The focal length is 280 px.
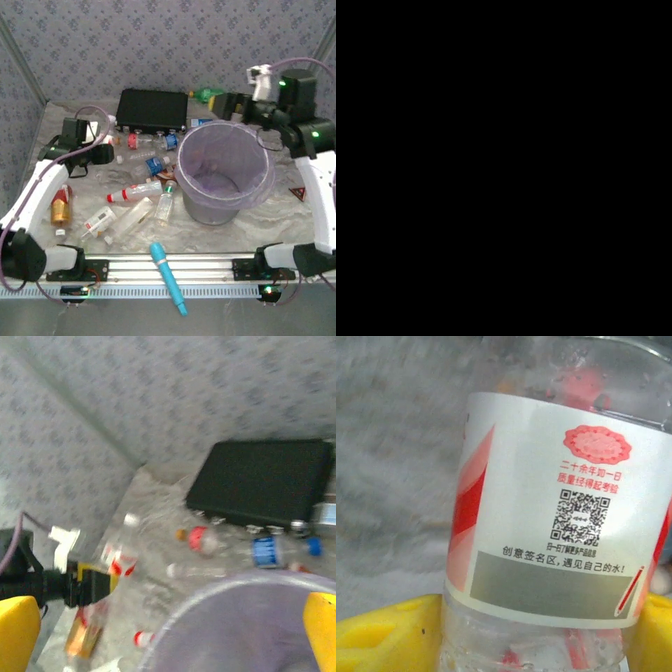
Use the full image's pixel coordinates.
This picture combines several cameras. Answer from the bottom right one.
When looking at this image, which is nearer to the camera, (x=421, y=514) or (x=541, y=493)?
(x=541, y=493)

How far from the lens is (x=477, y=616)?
0.230 ft

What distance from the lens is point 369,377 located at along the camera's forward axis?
0.288 meters

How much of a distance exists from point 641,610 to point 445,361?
12.06 inches

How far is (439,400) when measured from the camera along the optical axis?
0.290 metres

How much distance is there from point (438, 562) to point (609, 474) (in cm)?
23.1

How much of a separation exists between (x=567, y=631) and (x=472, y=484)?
4.3 centimetres

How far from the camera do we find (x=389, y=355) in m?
0.293

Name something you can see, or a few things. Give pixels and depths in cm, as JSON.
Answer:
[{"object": "white-and-red labelled bottle", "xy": [573, 525], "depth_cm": 6.2}]

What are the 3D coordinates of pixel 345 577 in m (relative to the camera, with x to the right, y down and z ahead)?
(-0.142, 0.066, 0.257)

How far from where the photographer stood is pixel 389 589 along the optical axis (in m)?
0.259

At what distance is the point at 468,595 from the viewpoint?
71 millimetres

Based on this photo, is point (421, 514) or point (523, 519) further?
point (421, 514)

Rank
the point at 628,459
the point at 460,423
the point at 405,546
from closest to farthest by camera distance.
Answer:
the point at 628,459
the point at 405,546
the point at 460,423

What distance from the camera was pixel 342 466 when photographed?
0.272 metres

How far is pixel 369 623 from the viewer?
2.88 inches

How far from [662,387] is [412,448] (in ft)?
0.833

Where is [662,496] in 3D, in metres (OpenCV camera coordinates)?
(0.039, -0.002, 0.064)
